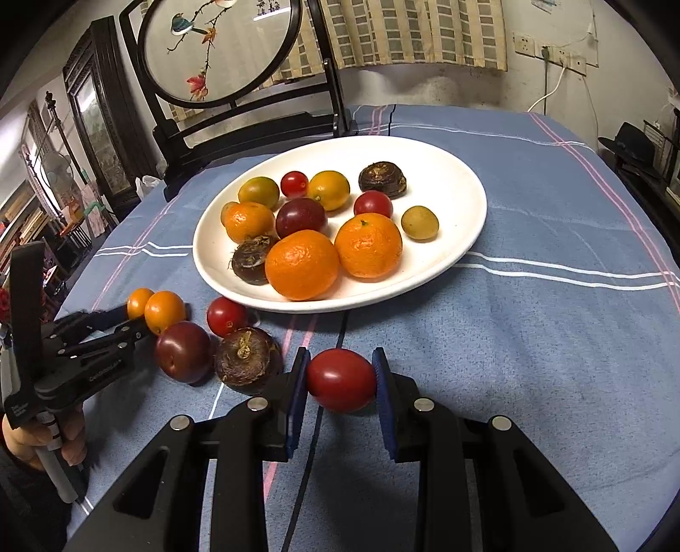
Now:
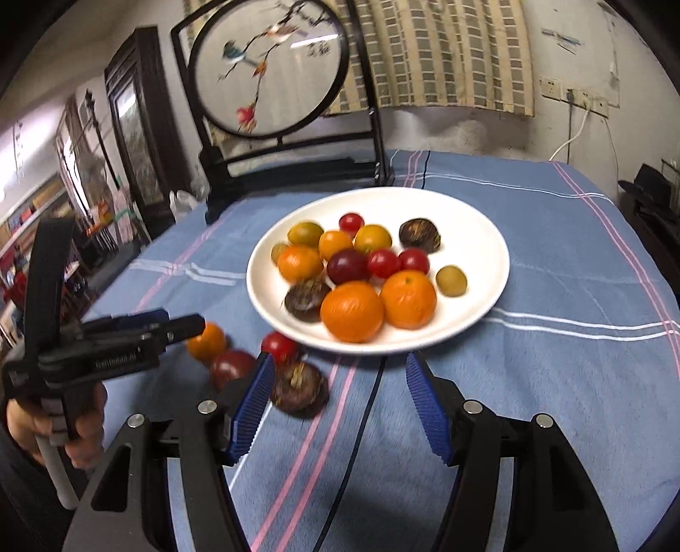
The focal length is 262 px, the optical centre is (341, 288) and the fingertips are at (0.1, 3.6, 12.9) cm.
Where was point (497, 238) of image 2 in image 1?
[472, 179]
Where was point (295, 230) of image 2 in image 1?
[245, 187]
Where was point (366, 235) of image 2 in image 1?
[319, 182]
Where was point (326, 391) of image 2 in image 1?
[279, 358]
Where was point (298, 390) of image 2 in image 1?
[246, 362]
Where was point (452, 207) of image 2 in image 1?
[419, 149]
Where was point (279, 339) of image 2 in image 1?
[225, 306]
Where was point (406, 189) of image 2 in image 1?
[367, 137]
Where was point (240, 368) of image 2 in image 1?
[184, 343]
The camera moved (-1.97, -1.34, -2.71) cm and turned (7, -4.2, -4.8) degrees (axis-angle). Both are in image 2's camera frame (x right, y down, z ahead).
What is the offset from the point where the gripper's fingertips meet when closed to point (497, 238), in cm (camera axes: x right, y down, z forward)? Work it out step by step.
Same point in image 1: (472, 179)
Lens distortion: too large to triangulate
Depth by eye ≈ 21.8 cm
Right of the camera ≈ 15.1 cm
Down from the camera ≈ -4.9 cm
From the fingertips = (right, down, depth) - fingertips = (15.1, -4.9, 21.8) - (0.1, 3.6, 12.9) = (15.0, -8.5, 8.9) cm
If I closed now, would that point be between the fingertips? no
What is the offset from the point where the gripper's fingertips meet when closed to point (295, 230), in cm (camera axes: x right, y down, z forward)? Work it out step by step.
Same point in image 1: (245, 187)
Lens distortion: too large to triangulate
Depth by eye ≈ 27.5 cm
Right of the camera ≈ -5.0 cm
Down from the camera ≈ -6.3 cm
From the fingertips = (right, down, depth) - fingertips = (-5.0, -6.3, 27.5) - (0.1, 3.6, 12.9) = (-5.1, -9.9, 14.6) cm
If I closed now, would that point be between the fingertips? no
